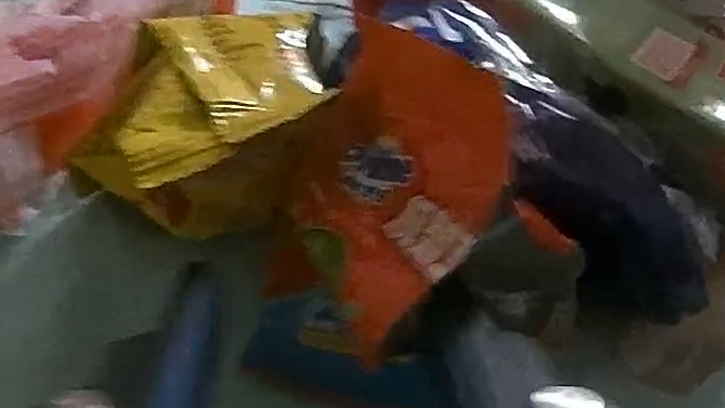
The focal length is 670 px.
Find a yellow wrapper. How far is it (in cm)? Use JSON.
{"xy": [199, 142], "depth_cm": 12.0}
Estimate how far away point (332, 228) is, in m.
0.12
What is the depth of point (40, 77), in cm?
15.0
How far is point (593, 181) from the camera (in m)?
0.13
